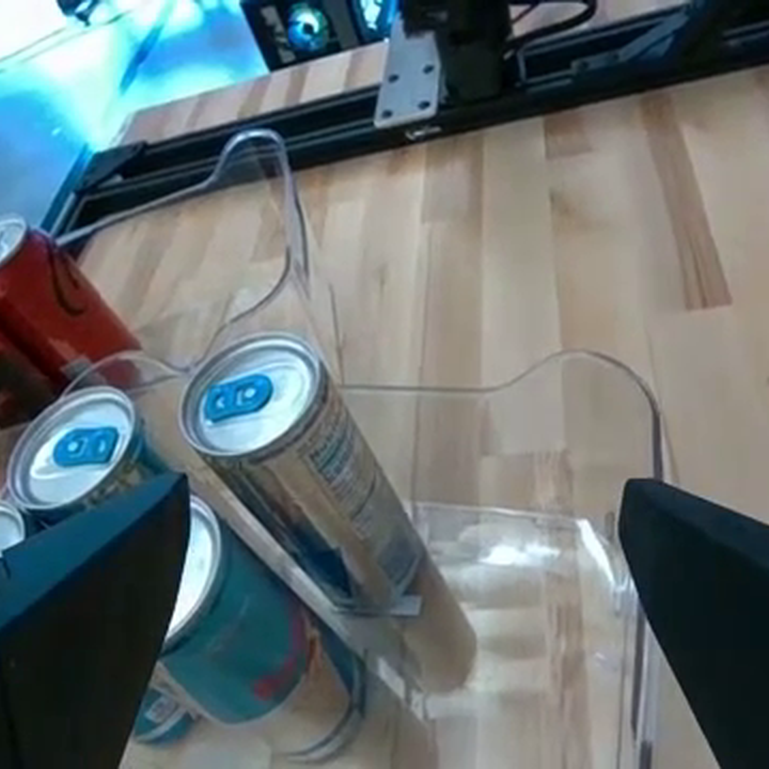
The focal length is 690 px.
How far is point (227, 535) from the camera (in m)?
0.21
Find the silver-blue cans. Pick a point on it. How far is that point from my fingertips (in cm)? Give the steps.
Where the fingertips would meet: pixel (410, 512), depth: about 11.0 cm
Silver-blue cans: pixel (276, 438), depth: about 22.1 cm
Ahead = object depth - fingertip depth = 22.1 - 11.0 = 11.1 cm
Right of the fingertips: about -3.2 cm
Down from the fingertips: about -0.4 cm
Total distance = sqrt(ahead^2 + right^2 + down^2) = sqrt(11.1^2 + (-3.2)^2 + (-0.4)^2) = 11.6 cm
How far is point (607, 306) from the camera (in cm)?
38.6
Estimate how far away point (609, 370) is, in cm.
35.9
